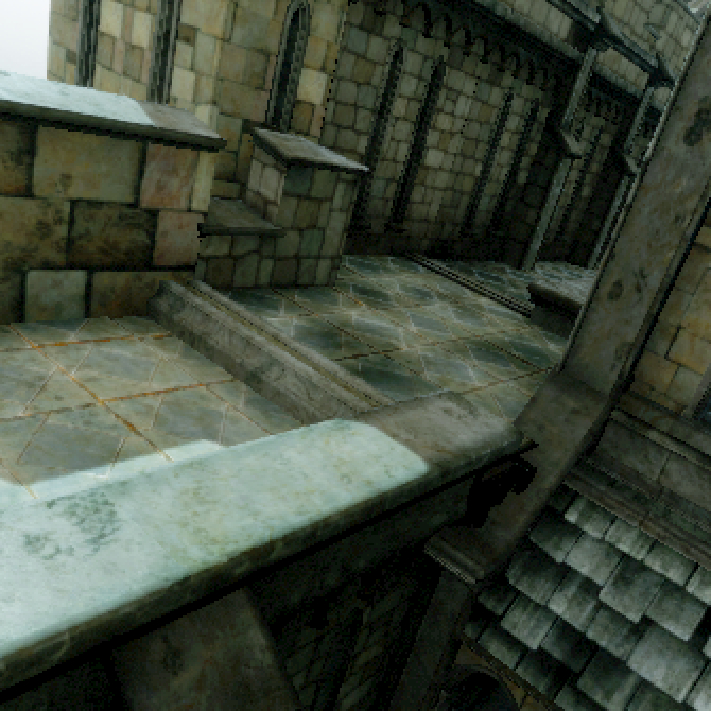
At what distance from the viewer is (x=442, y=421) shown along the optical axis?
5.20 meters

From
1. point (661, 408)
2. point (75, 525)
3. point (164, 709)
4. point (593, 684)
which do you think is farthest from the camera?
point (661, 408)

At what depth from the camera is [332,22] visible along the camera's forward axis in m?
8.86

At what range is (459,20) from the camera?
10387mm

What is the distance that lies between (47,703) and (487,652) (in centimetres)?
421

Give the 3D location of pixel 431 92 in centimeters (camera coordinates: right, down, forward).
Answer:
(123, -396, 1076)

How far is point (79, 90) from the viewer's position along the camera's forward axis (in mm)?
6342

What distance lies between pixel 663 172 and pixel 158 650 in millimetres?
5213

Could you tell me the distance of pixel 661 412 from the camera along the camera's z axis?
5903 mm

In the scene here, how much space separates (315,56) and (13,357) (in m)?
5.35

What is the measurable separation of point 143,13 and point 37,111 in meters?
3.78

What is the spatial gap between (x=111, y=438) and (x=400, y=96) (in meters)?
7.17

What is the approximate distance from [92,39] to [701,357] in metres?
8.27

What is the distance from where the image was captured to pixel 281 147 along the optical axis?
25.1ft

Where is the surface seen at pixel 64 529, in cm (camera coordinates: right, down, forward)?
(-128, 79, 313)

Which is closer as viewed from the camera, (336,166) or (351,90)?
(336,166)

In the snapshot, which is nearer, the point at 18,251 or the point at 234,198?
the point at 18,251

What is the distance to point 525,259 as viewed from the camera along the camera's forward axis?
1405 cm

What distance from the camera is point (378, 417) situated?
499 centimetres

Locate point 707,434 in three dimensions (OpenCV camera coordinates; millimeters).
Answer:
(3133, 702, 5673)

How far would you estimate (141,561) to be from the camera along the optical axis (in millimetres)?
3042

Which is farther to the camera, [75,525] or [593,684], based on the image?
[593,684]

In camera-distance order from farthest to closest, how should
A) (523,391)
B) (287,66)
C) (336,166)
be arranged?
1. (287,66)
2. (336,166)
3. (523,391)
